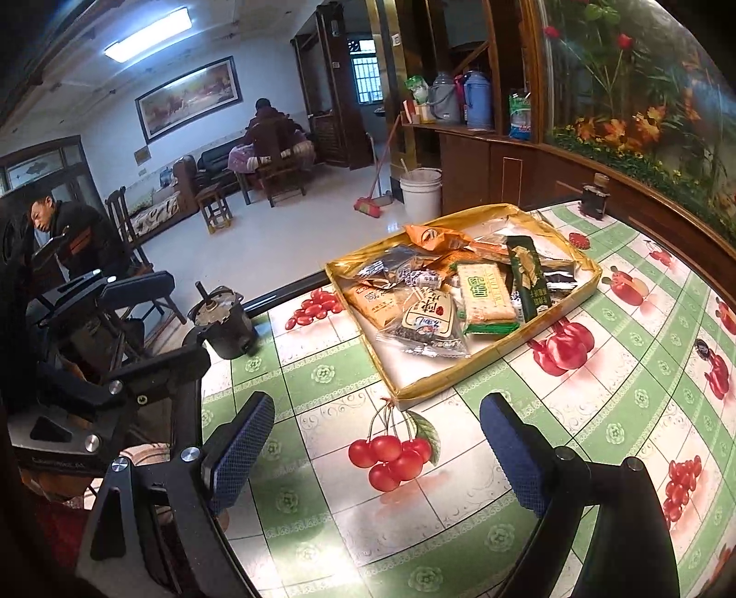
Give the depth of the green cracker pack at pixel <485, 295> relative to the camera. [inches] Digits only.
10.0
Tell me the distance between the small dark bottle at pixel <596, 198> and the shallow gold tray at pixel <442, 387>. [inches] Digits only.
20.5
What's the z-distance of the shallow gold tray at pixel <442, 387> from the camera in inches? Digits only.
8.7
Estimate the camera's range to the orange packet at pixel <433, 237>. [inches] Digits only.
12.7
Identify whichever of the dark green bar at pixel <527, 276> and point <242, 212> lies farther from the camera.
point <242, 212>
Is point <303, 261> nearer to the point the photo was taken from than the small dark bottle at pixel <596, 198>? Yes or no?
no
